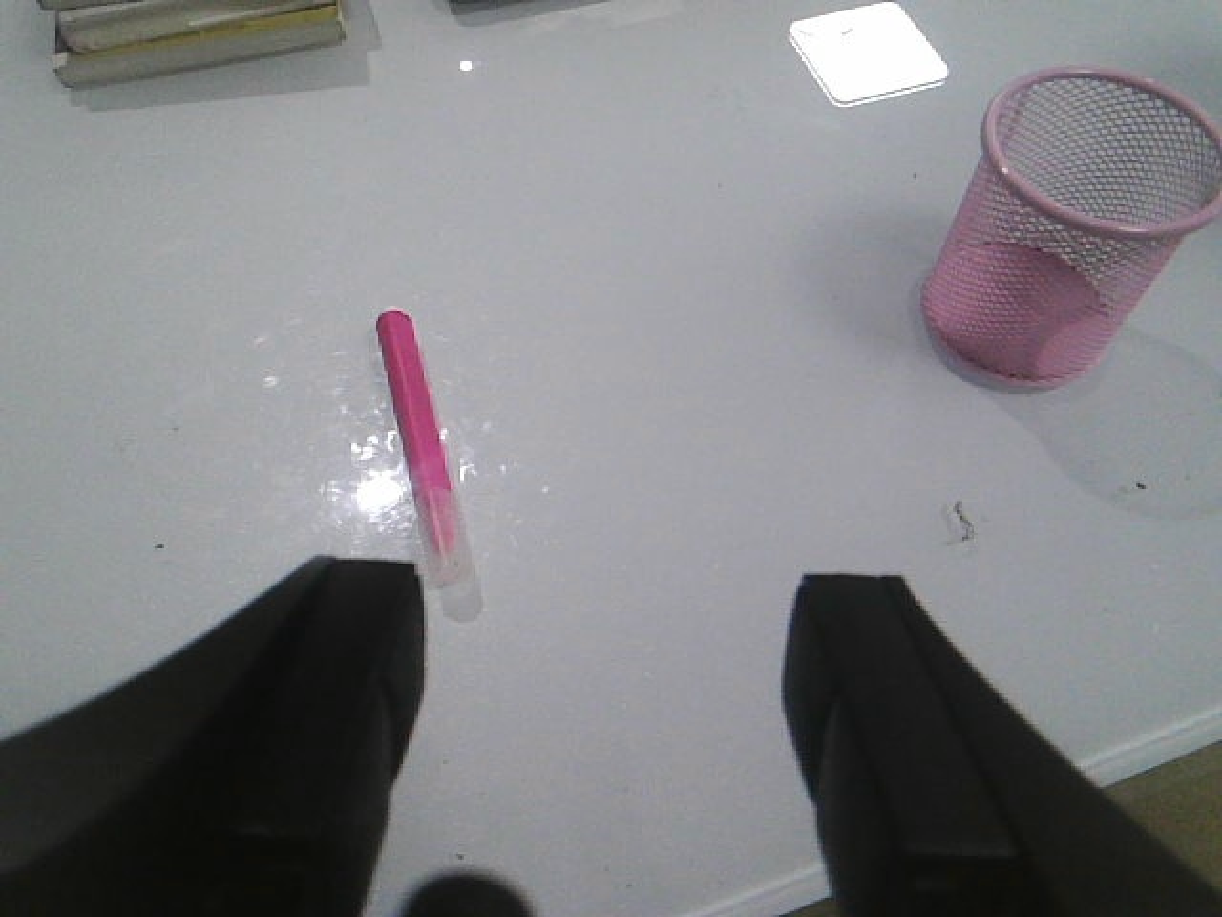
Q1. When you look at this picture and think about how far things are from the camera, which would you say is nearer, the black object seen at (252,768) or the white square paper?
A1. the black object

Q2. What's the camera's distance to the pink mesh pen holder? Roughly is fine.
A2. 16 in

